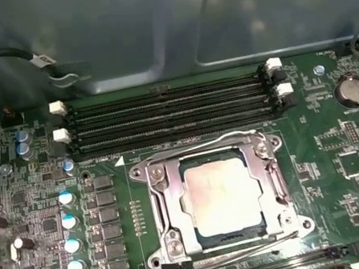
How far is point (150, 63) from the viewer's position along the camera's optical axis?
0.215m

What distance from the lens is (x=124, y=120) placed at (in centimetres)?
21.3

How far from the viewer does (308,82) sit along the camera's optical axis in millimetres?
238

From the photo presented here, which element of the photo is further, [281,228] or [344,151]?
[344,151]

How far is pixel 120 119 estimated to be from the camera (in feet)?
0.695

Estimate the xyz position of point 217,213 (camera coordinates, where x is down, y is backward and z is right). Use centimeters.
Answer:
(4.7, -18.8, 2.3)

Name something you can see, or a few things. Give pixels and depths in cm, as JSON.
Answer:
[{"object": "cpu cover", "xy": [170, 189], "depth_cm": 19.4}]

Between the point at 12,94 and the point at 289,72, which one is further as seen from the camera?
the point at 289,72

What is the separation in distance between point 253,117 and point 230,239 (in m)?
0.083

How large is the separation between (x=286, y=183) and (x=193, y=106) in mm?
79

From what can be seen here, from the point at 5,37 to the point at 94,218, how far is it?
112 millimetres

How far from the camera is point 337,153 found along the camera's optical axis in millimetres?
217

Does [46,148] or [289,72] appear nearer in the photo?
[46,148]

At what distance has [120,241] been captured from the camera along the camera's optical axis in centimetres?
18.3

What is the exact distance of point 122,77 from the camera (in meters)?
0.222

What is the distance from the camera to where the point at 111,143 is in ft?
0.675

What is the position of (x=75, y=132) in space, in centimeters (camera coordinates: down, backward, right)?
(-0.1, -19.9, -6.6)

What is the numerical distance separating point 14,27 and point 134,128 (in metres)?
0.091
